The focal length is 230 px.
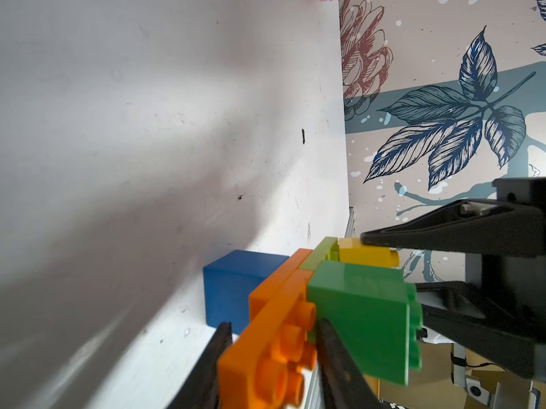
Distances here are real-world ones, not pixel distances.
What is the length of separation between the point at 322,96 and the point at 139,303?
35.6 centimetres

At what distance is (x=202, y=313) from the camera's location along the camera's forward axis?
125 mm

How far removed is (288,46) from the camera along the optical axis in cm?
22.8

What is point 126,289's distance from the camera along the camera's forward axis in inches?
3.42

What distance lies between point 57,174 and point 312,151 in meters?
0.280

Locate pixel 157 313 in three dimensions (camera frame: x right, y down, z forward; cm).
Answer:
(-5.0, 4.4, 10.0)

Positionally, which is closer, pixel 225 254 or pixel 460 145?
pixel 225 254

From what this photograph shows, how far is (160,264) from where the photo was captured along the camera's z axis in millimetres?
100

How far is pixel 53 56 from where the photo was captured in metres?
0.064

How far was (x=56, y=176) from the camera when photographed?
0.066 m

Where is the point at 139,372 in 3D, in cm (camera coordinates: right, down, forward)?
(-5.4, 6.3, 9.3)

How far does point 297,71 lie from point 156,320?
25.0 cm

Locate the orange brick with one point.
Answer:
[264, 371]

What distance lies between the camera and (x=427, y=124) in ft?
1.856

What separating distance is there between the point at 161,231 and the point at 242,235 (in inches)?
2.54

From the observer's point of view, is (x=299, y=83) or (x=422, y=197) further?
(x=422, y=197)

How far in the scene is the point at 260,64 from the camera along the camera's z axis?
17.5 centimetres
